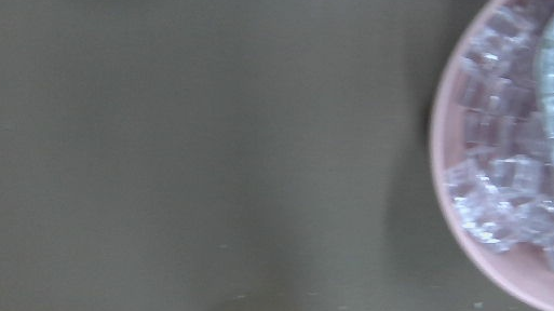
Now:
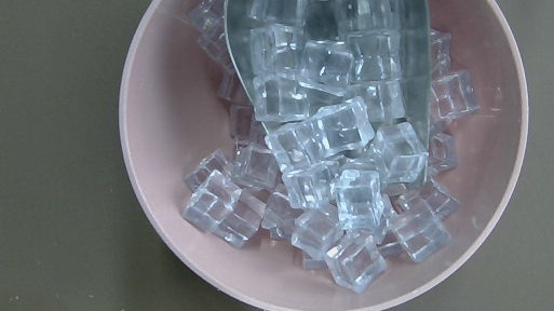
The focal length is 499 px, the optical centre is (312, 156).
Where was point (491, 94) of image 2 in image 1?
out of view
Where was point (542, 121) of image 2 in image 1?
out of view
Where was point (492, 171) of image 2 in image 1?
out of view
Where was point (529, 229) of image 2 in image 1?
out of view
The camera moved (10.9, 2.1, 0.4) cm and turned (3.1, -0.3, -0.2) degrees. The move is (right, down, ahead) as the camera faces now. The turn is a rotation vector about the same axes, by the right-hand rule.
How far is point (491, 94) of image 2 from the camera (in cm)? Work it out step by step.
In image 1: out of view, so can't triangulate
Depth by eye ≈ 27.2 cm
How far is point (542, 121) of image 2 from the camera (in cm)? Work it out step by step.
In image 1: out of view, so can't triangulate
Depth by eye ≈ 34.1 cm
